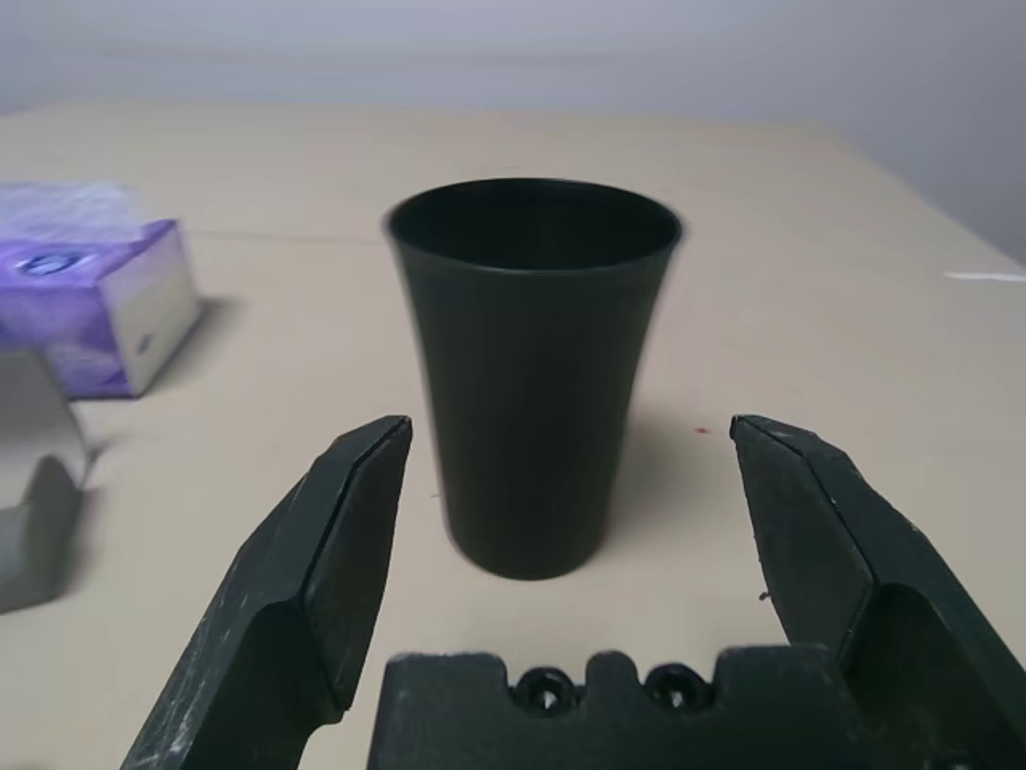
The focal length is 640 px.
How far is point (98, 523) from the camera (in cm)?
23.6
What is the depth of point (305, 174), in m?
0.673
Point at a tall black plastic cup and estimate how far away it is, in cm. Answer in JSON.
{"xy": [533, 361], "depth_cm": 16.4}
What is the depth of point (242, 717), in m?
0.069
